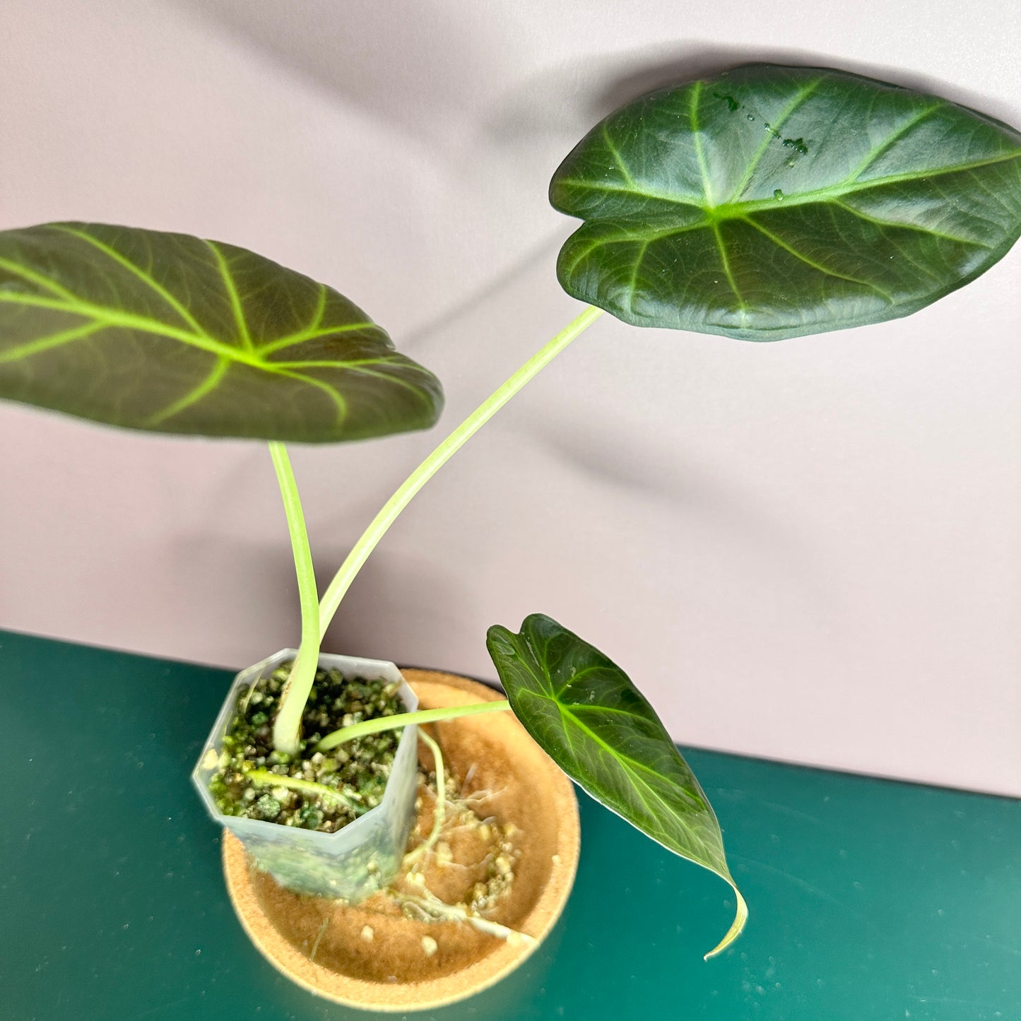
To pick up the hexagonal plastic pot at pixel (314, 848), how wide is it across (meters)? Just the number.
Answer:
0.061
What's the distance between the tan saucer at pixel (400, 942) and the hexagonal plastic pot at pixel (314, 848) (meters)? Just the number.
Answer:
0.063
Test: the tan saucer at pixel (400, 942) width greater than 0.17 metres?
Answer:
no
